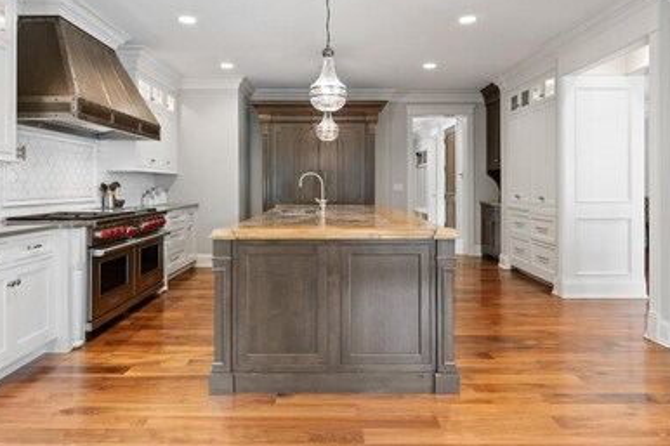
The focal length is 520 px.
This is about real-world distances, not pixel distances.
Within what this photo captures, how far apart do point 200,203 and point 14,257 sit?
13.4ft

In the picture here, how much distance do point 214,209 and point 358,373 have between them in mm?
4710

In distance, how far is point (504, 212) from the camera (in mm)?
7176

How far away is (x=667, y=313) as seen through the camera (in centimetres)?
381

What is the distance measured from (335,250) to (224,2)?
2.46m

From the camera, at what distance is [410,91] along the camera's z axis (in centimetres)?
808

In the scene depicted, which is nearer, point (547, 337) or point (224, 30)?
point (547, 337)

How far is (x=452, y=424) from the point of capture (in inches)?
101

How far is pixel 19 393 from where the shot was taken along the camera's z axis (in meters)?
2.91

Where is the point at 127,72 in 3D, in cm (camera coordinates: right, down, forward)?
(-221, -161, 537)

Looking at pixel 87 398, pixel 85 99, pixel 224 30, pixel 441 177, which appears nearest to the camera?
pixel 87 398

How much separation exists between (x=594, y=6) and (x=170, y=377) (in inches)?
169

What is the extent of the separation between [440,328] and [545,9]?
3051 millimetres

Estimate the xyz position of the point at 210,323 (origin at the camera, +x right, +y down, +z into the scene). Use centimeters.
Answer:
(-102, 81, 432)

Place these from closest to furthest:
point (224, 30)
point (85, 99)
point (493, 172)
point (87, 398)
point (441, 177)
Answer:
point (87, 398)
point (85, 99)
point (224, 30)
point (493, 172)
point (441, 177)

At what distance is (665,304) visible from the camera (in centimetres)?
383

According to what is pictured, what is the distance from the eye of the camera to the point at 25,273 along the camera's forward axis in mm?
3174

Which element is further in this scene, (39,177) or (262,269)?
(39,177)

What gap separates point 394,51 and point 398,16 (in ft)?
4.02

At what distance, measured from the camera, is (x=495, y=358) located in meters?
3.52

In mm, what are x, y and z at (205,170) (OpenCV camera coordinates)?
(-1795, -737, 7140)

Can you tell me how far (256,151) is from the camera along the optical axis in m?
8.20
